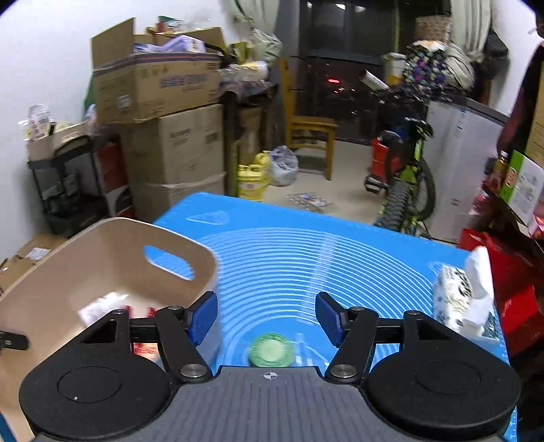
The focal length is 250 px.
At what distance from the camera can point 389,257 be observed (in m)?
0.414

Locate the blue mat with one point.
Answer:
[306, 244]

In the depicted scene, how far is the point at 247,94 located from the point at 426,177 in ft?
3.206

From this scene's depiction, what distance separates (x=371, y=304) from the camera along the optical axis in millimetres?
329

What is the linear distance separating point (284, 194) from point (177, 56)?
107.3 centimetres

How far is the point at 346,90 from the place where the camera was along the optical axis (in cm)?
243.4

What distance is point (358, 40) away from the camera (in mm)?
2008

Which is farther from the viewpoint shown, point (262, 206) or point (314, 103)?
point (314, 103)

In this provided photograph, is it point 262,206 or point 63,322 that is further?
point 262,206

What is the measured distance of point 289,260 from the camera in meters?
0.403

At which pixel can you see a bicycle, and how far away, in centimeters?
(405, 190), 58.7 centimeters

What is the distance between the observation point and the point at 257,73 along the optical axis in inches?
48.97

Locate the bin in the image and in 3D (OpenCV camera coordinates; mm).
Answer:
(102, 248), at (-219, 11, 278)

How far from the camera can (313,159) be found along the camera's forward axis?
86.82 inches

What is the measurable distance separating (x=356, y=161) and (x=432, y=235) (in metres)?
1.260

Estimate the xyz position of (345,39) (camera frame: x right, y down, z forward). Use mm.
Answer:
(818, -2193, 2047)

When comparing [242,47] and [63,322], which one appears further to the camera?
[242,47]

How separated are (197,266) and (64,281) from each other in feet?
0.591

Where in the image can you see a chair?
(306,129)

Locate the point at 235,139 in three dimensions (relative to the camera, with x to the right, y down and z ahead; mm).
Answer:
(-187, -528, 1263)

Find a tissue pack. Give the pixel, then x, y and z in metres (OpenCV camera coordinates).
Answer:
(462,299), at (0.251, 0.077, 0.256)

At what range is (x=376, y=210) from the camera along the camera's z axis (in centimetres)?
149.1
